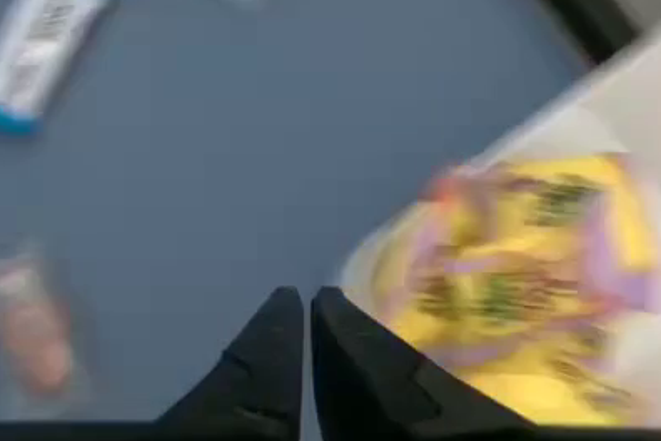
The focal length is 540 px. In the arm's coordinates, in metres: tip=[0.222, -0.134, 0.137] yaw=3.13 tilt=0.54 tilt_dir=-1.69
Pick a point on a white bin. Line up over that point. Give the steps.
White bin: pixel (658, 162)
Spot straight below the gripper: (263, 311)
Gap right in the picture ≈ 0.189 m
Gap up in the picture ≈ 0.069 m
Picture right, in the arm's axes = (cos(yaw), sin(yaw)) = (cos(3.13), sin(3.13)) = (-1.000, 0.012)
Picture up, in the arm's axes = (-sin(yaw), cos(yaw)) = (-0.012, -1.000)
Move = gap right × picture right + gap up × picture up = 0.189 × (-1.000, 0.012) + 0.069 × (-0.012, -1.000) = (-0.190, -0.067) m
Goal = tip + move = (0.222, -0.134) + (-0.190, -0.067) = (0.032, -0.201) m
Length of the move = √((-0.190)² + (-0.067)²) = 0.201 m
Lined up before the move (within 0.02 m)? 0.201 ≥ 0.02, so no
